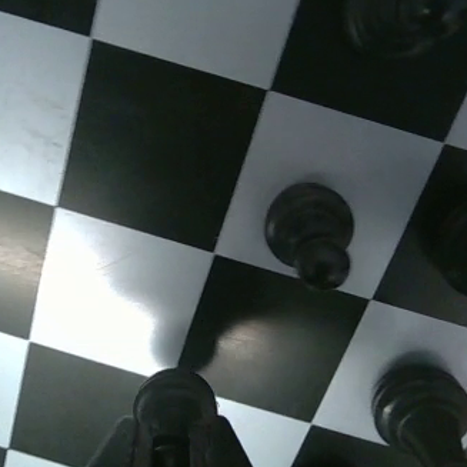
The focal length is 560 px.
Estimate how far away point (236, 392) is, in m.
0.12
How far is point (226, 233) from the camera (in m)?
0.11
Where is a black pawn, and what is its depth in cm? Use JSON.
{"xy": [307, 219], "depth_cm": 9.4}
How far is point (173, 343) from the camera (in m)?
0.12
